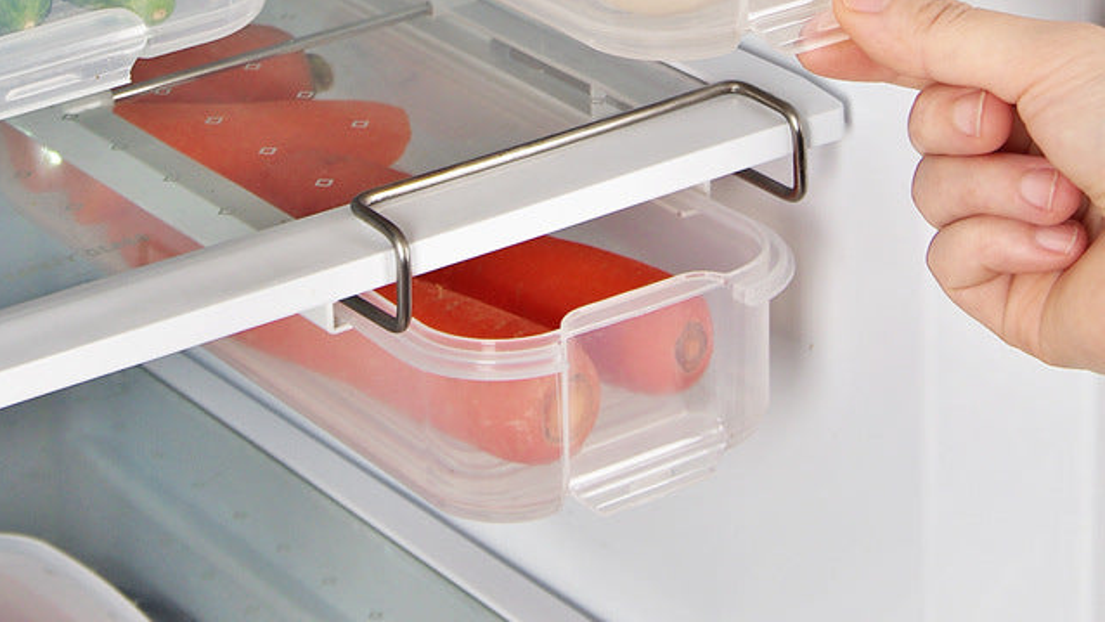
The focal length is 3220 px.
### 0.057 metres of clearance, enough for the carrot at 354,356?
yes

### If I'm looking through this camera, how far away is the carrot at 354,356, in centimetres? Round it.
101 centimetres

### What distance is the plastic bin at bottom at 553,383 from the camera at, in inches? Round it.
38 inches

